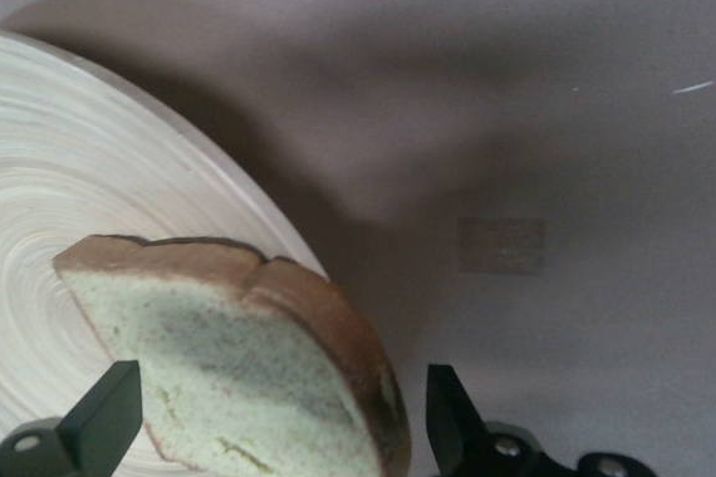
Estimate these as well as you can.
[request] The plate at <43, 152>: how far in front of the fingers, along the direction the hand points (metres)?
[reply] 0.033
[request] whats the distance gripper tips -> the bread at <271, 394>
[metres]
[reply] 0.009
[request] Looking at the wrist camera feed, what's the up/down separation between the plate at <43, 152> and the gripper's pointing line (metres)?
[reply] up by 0.075
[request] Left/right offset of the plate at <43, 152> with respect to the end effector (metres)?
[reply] left by 0.096
